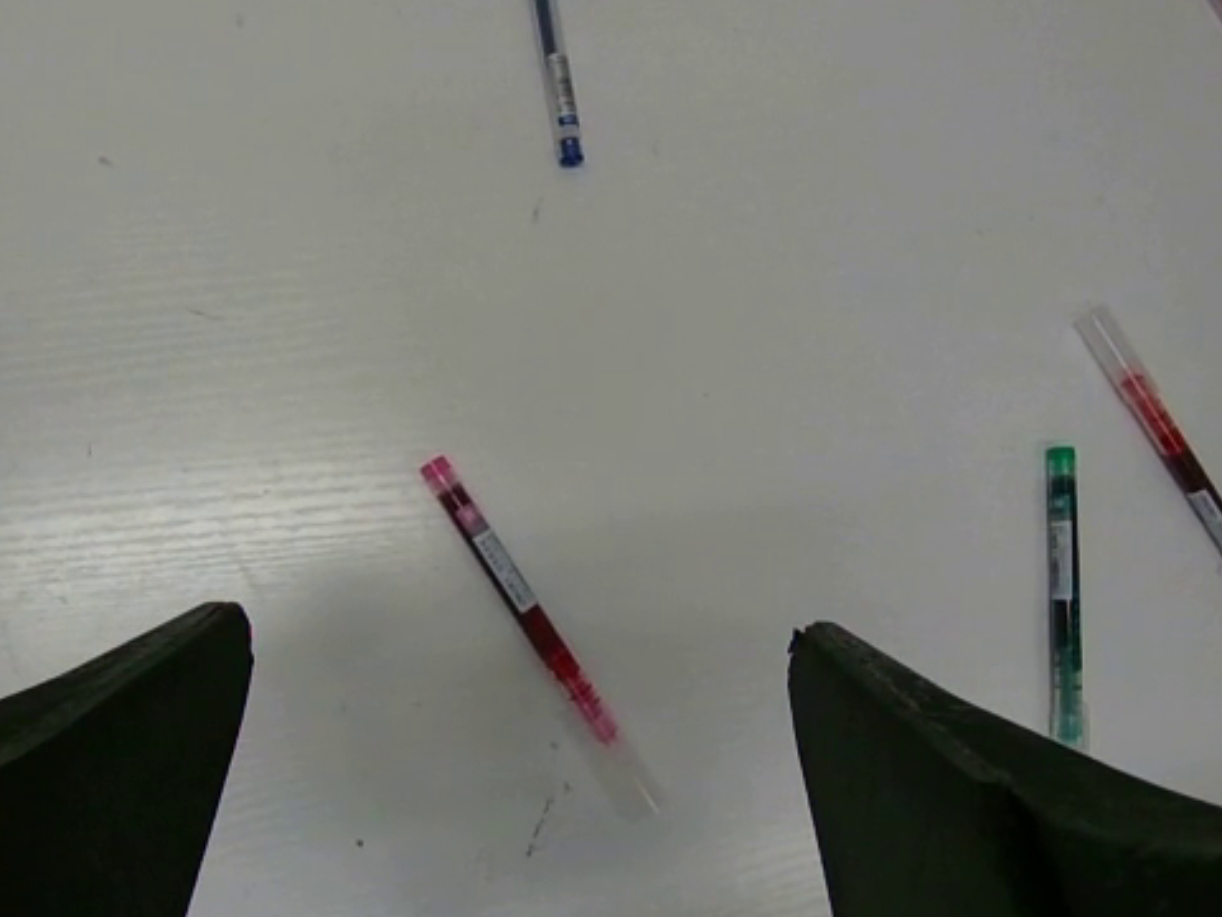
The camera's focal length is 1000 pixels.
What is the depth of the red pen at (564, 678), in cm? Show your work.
Real span ≈ 13.9 cm
Edge pixels: (431, 460), (644, 809)
Span in pixels = √((644 - 431)² + (809 - 460)²) = 409 px
Distance = focal length × real span / span in pixels = 1000 × 13.9 / 409 = 34.0 cm
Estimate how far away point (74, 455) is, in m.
0.309
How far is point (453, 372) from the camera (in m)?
0.336
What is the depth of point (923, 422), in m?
0.373
